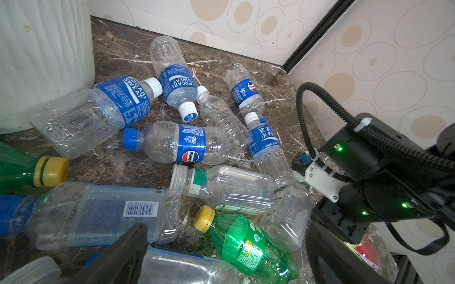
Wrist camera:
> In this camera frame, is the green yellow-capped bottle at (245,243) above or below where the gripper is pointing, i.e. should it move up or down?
down
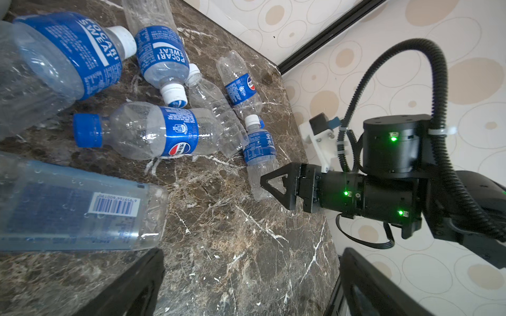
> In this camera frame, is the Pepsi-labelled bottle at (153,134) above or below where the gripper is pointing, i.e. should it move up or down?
up
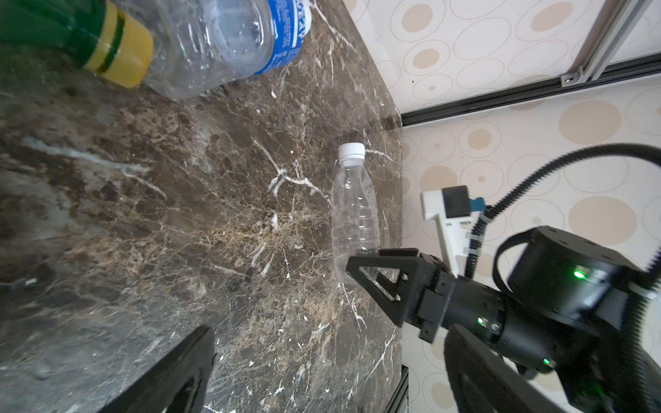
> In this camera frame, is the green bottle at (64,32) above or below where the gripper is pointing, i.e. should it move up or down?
up
